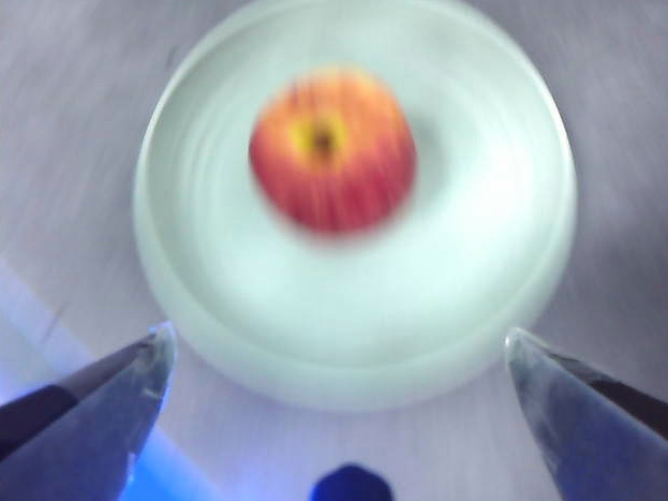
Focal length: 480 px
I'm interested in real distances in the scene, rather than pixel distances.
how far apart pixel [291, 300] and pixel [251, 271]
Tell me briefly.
About 1.0 in, straight-line.
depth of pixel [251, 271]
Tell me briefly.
Somewhere near 9.7 in.
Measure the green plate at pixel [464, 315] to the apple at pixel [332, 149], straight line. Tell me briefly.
Straight line: 4.1 in.
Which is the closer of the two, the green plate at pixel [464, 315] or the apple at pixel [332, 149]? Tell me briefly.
The apple, it seems.
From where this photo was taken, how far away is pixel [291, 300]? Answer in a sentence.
It's about 9.5 in away.
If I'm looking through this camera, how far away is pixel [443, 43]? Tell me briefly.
Looks like 9.8 in.
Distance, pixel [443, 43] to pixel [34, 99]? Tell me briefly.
Somewhere around 8.8 in.
